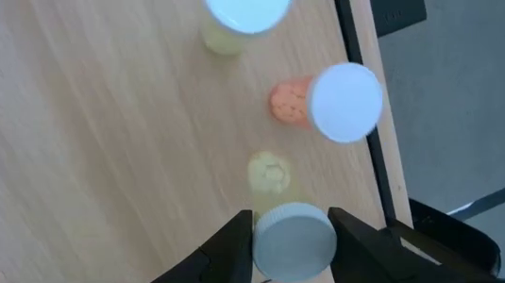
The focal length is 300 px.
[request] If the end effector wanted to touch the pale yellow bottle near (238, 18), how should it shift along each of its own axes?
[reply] 1.6 cm left, 6.6 cm up, 0.3 cm forward
